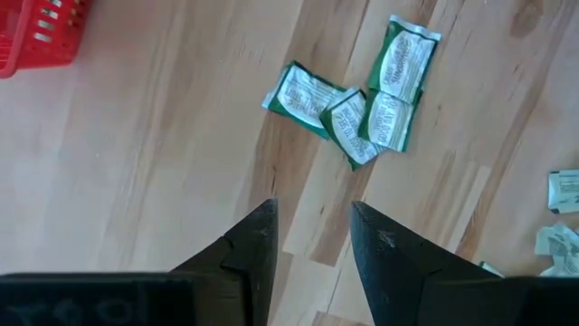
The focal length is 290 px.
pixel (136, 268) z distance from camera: 224 millimeters.
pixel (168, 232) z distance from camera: 221 millimeters.
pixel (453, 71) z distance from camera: 210 millimeters.
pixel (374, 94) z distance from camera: 206 millimeters.
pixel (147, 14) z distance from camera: 199 millimeters.
